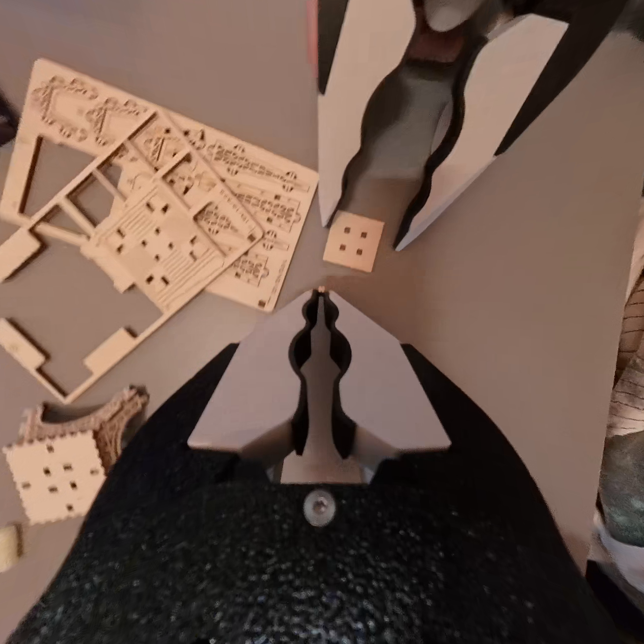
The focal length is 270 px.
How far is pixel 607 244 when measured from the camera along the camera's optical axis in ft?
0.59

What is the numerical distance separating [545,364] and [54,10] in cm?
36.5

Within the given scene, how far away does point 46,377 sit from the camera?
170 mm

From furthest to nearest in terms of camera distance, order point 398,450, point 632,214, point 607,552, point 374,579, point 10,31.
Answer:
point 607,552 > point 632,214 > point 10,31 > point 398,450 > point 374,579

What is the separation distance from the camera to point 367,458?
7.1 centimetres

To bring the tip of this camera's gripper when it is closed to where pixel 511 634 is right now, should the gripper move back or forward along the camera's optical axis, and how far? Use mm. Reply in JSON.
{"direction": "back", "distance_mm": 116}

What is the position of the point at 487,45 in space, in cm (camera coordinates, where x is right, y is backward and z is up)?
(5.9, -9.6, 9.9)

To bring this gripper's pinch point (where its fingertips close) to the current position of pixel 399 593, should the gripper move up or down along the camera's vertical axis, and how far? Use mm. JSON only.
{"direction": "down", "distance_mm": 55}

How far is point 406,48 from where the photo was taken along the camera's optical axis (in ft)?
0.33

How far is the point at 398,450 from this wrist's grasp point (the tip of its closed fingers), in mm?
101

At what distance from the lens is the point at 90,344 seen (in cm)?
17.0

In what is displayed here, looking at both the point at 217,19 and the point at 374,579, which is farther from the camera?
the point at 217,19

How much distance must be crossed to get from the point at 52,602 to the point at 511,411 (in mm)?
231

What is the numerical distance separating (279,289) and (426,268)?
0.316 ft

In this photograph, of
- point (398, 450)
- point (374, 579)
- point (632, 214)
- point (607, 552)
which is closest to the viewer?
point (374, 579)

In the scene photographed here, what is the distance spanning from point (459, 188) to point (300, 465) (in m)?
0.19

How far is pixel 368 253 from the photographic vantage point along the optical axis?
0.17 m

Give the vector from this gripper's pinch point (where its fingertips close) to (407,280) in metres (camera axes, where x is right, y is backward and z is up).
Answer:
(0.056, -0.024, 0.013)

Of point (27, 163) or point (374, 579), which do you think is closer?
point (374, 579)

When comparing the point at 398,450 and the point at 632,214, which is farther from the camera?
the point at 632,214

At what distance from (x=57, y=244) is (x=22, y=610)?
0.825 feet

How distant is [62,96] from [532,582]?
0.874 ft

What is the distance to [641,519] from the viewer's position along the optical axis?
0.21 metres

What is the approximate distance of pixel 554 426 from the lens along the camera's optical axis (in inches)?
7.62

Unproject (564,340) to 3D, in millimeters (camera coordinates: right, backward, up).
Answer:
(167, -187, -13)

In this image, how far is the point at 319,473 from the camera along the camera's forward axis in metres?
0.19

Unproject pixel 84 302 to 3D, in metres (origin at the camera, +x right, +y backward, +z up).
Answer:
(-0.147, -0.167, 0.012)
